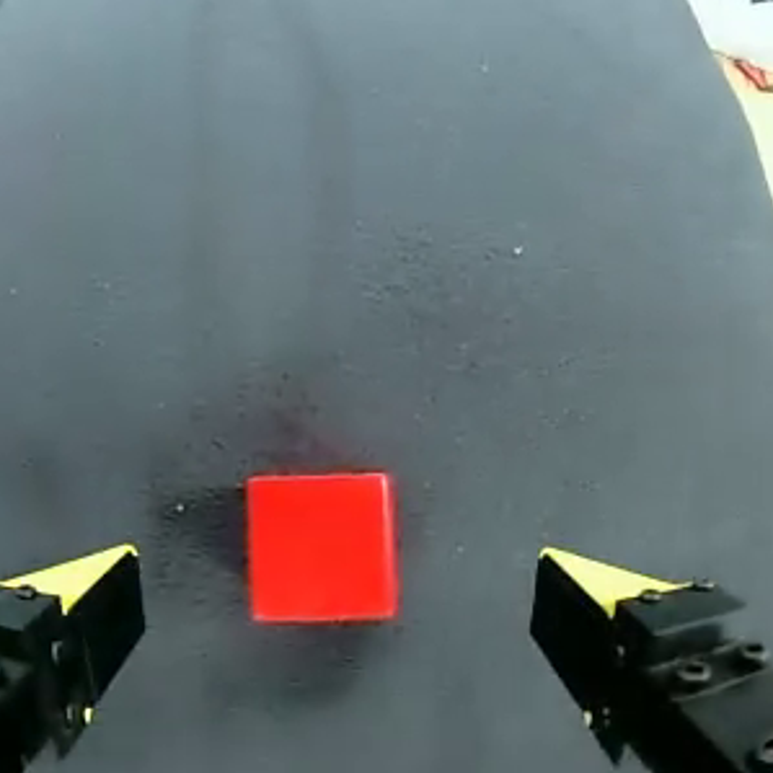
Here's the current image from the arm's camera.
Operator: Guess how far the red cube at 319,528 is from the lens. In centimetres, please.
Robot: Maybe 10.6 cm.
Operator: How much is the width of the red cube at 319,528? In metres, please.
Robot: The red cube at 319,528: about 0.030 m.
